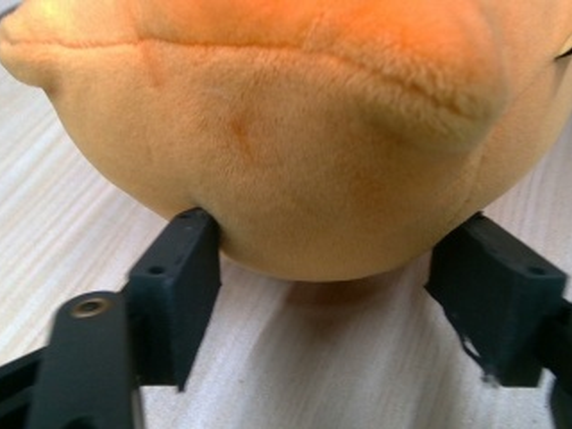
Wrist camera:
The surface at (86, 242) sits deeper in the scene than the surface at (317, 385), by 0.048 metres.
Comparing the surface at (556, 192) with the surface at (92, 68), the object at greater depth is the surface at (556, 192).
The surface at (49, 79) sits 0.079 metres from the camera.
By my estimate, the surface at (208, 111) is 0.068 metres from the camera.
The actual distance between the surface at (217, 34) and the surface at (49, 79) is close to 0.042 metres.
The surface at (217, 34) appears at a camera distance of 0.061 metres.
